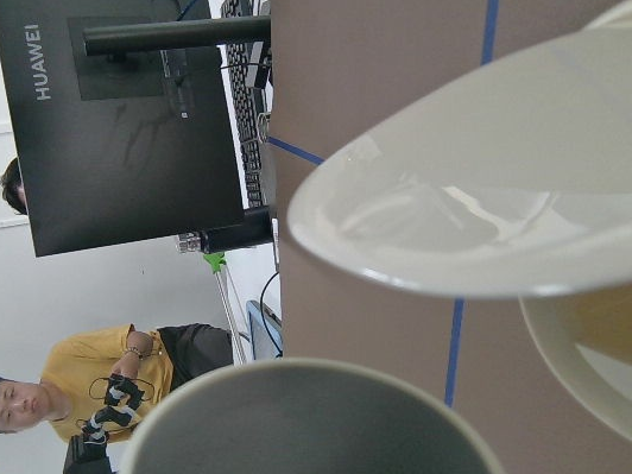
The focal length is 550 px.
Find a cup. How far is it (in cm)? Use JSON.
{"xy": [288, 448], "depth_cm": 15.6}
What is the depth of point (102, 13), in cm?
80.9
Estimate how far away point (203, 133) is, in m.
0.849
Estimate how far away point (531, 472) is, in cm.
40.9
